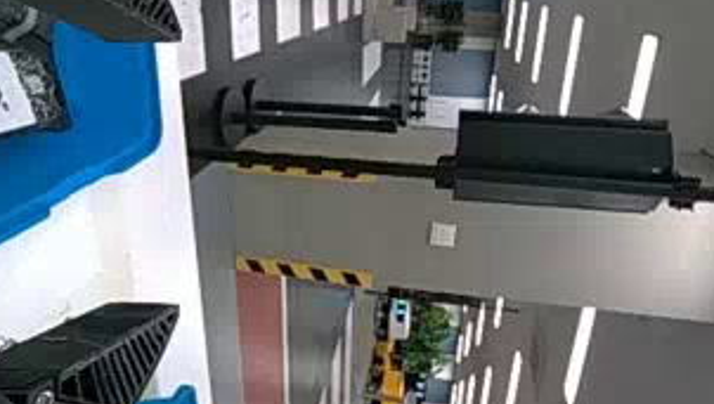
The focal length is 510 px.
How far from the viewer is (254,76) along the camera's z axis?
2999 mm

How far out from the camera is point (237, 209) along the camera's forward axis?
283.7cm

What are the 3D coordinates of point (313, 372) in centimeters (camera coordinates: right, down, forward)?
(-45.2, 175.6, 539.4)

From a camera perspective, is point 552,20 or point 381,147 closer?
point 381,147

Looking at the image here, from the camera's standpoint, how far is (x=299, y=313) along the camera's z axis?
4.532 metres

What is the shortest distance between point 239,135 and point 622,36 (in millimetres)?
3739

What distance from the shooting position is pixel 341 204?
271.7 centimetres

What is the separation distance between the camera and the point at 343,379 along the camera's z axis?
7.480 metres

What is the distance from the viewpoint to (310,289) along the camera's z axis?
482.7cm

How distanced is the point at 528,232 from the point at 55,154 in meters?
2.449

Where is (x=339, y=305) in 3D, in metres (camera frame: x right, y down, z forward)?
(-0.219, 1.280, 6.416)

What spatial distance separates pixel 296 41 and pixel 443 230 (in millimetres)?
1918

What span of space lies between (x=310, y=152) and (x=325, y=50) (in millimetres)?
2181

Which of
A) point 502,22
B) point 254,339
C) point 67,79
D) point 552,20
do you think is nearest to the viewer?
point 67,79

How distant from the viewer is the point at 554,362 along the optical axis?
585.1 centimetres

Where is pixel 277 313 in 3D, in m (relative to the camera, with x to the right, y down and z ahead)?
(-0.594, 0.831, 3.896)

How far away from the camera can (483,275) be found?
107.51 inches

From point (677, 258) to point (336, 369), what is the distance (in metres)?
5.039

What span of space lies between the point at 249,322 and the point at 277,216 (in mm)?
883

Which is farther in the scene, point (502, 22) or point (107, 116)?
point (502, 22)

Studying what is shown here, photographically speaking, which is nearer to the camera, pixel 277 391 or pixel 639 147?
pixel 639 147

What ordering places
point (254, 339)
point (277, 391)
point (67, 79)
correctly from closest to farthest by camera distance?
point (67, 79)
point (254, 339)
point (277, 391)

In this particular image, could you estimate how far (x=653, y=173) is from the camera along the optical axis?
168.1cm
